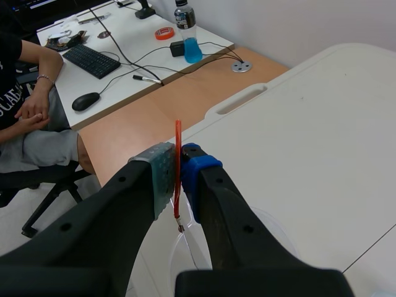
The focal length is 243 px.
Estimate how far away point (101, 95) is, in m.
0.89
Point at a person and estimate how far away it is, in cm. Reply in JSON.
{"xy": [31, 118], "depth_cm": 93.8}
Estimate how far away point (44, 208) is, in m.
1.34
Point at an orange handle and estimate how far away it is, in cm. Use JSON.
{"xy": [178, 162], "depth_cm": 12.6}
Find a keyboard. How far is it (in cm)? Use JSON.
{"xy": [93, 60], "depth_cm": 106.5}
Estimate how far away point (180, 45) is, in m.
0.94
